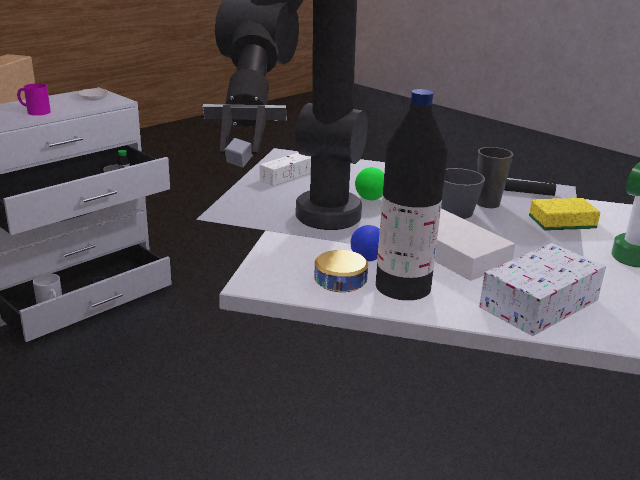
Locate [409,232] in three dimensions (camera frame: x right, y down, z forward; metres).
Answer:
(0.130, -0.011, 1.024)

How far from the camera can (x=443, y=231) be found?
3.951ft

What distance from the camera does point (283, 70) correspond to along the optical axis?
5.24 metres

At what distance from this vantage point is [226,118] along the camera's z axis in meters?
0.97

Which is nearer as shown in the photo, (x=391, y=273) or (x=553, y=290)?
(x=553, y=290)

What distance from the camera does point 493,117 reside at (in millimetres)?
4977

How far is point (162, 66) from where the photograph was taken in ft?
14.69

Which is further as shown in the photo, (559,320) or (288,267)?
(288,267)

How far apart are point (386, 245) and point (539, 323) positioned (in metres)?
0.24

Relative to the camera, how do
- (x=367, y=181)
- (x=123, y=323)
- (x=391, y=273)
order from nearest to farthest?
(x=391, y=273), (x=367, y=181), (x=123, y=323)

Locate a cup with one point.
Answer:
(493, 174)

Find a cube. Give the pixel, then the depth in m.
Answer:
[238, 152], 0.917 m

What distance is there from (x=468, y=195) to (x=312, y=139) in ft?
1.05

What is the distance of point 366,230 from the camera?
115.7 centimetres

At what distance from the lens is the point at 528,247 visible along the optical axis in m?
1.25

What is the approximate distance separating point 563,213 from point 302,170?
54.7cm

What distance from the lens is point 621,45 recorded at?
421.8 cm

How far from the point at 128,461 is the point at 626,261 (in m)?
1.36

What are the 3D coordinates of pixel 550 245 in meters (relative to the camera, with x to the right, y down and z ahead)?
(0.368, 0.009, 1.124)
